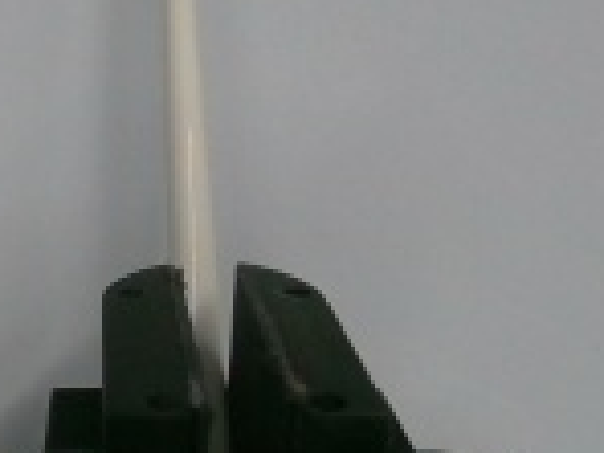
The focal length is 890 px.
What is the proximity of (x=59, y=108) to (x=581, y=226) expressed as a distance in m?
0.094

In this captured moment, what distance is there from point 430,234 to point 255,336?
74mm

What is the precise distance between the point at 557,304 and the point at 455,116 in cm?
4.1

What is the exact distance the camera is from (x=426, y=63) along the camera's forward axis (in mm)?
182

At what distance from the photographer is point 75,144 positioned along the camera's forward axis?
0.151m

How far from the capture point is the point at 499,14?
0.195 metres

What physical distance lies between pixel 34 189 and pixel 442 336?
70mm

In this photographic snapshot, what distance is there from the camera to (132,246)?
0.141 metres

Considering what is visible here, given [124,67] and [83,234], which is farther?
[124,67]

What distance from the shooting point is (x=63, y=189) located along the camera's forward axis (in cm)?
14.5

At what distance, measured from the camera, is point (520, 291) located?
0.155 metres

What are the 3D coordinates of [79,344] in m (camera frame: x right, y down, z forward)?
(-0.033, 0.018, 0.129)

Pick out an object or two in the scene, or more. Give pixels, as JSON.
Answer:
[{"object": "stick", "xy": [189, 99]}]

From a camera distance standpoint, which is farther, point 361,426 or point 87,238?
point 87,238

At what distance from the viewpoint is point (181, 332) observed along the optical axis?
8.7 centimetres

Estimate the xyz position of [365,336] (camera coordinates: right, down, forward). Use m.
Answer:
(0.009, 0.017, 0.143)

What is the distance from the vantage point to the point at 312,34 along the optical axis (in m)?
0.180

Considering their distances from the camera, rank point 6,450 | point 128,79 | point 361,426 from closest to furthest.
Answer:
point 361,426 → point 6,450 → point 128,79
